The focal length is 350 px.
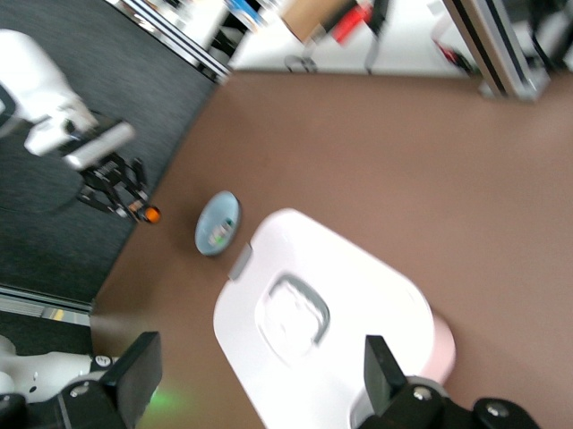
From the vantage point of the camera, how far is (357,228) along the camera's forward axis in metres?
0.629

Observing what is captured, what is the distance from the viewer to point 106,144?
2.073 feet

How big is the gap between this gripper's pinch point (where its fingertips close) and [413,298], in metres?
0.236

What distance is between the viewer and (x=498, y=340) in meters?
0.410

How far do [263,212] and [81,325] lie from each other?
1.112m

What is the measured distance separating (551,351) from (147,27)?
5.041 ft

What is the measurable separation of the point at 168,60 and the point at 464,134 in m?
1.246

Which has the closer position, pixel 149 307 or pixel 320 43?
pixel 320 43

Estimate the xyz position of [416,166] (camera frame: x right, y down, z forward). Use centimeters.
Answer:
(21.9, -8.4, 59.0)

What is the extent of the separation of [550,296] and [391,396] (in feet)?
1.267

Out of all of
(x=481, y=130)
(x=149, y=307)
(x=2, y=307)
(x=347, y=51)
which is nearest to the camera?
(x=481, y=130)

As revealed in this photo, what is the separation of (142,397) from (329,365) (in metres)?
0.286

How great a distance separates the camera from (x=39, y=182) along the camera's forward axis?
130.4 centimetres

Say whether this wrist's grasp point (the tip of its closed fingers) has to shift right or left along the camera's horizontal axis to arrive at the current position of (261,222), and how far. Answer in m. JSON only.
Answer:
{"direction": "left", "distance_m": 0.055}

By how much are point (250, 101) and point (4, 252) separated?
110.1 cm

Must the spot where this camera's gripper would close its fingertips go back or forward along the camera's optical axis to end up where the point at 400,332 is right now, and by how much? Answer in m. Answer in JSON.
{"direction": "forward", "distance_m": 0.180}

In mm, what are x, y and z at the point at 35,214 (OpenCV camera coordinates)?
(-980, -4, 1326)

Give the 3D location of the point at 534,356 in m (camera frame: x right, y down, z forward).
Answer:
(0.273, 0.156, 0.380)

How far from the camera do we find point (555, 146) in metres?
0.448

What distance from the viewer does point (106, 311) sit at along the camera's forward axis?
53.10 inches

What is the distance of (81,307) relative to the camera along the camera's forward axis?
1459mm

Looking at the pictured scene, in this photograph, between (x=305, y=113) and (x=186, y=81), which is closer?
(x=305, y=113)

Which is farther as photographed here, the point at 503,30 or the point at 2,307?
the point at 2,307

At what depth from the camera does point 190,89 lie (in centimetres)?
146.8

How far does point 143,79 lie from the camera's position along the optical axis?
1.369m

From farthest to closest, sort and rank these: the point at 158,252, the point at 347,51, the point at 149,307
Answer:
the point at 158,252, the point at 149,307, the point at 347,51

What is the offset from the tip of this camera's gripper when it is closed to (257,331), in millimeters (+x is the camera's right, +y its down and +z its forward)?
(-33, 101, 318)
